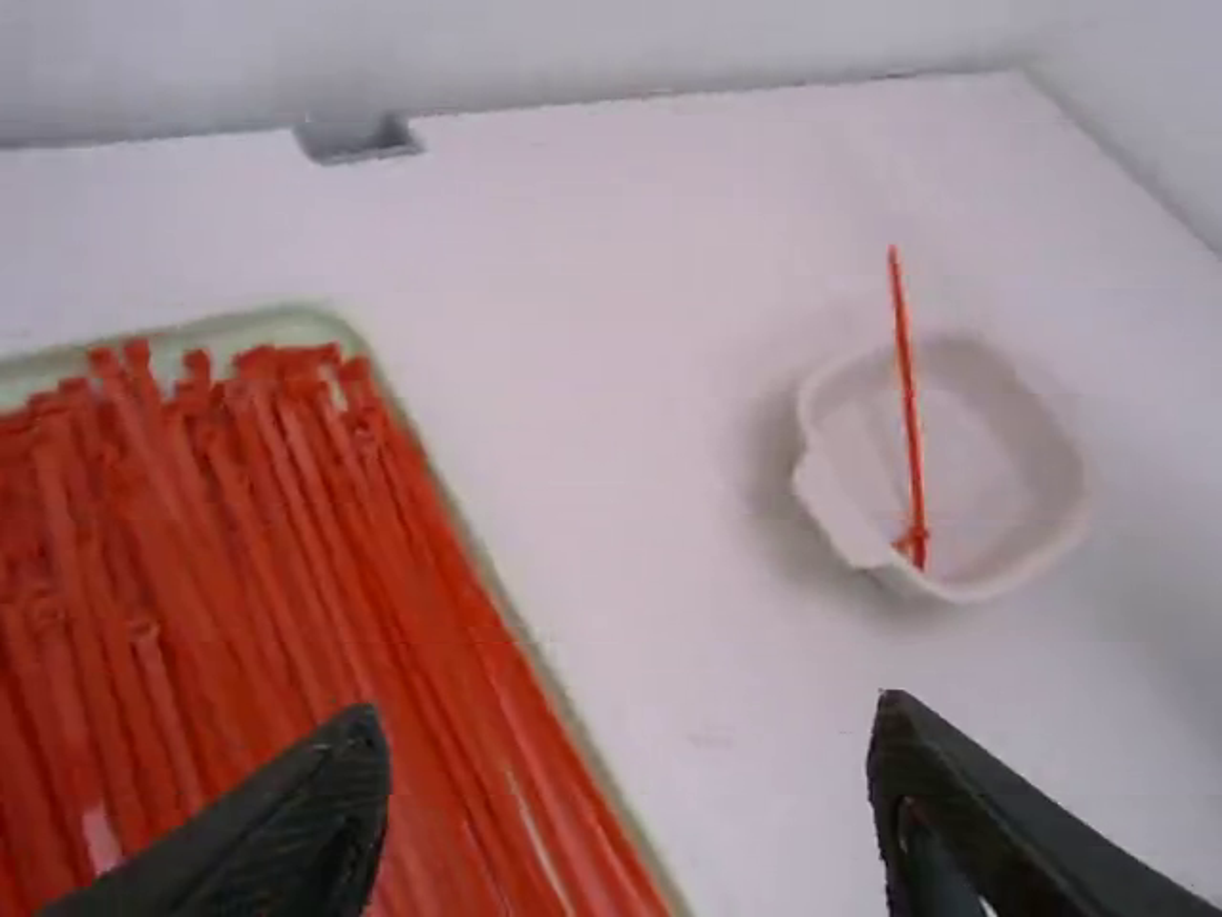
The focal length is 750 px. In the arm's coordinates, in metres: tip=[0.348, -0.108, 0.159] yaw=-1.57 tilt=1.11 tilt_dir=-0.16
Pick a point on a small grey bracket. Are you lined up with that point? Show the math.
Small grey bracket: at (350, 138)
Where the gripper would land if it went straight down: (449, 895)
Gap right in the image ≈ -0.109 m
Gap up in the image ≈ 0.371 m
Image right, in the arm's axes = (cos(yaw), sin(yaw)) = (cos(-1.57), sin(-1.57)) = (0.001, -1.000)
Image up, in the arm's axes = (-sin(yaw), cos(yaw)) = (1.000, 0.001)
Move = gap right * image right + gap up * image up = -0.109 * (0.001, -1.000) + 0.371 * (1.000, 0.001) = (0.371, 0.109) m
Goal = tip + move = (0.348, -0.108) + (0.371, 0.109) = (0.719, 0.001) m
Distance to move = sqrt(0.371^2 + 0.109^2) = 0.387 m
Lined up (within 0.02 m)? 0.387 >= 0.02, so no
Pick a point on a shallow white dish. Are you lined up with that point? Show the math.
Shallow white dish: at (1020, 535)
Where the gripper would land if it went straight down: (449, 895)
Gap right in the image ≈ 0.297 m
Gap up in the image ≈ 0.188 m
Image right, in the arm's axes = (cos(yaw), sin(yaw)) = (cos(-1.57), sin(-1.57)) = (0.001, -1.000)
Image up, in the arm's axes = (-sin(yaw), cos(yaw)) = (1.000, 0.001)
Move = gap right * image right + gap up * image up = 0.297 * (0.001, -1.000) + 0.188 * (1.000, 0.001) = (0.188, -0.297) m
Goal = tip + move = (0.348, -0.108) + (0.188, -0.297) = (0.536, -0.405) m
Distance to move = sqrt(0.188^2 + (-0.297)^2) = 0.352 m
Lined up (within 0.02 m)? 0.352 >= 0.02, so no
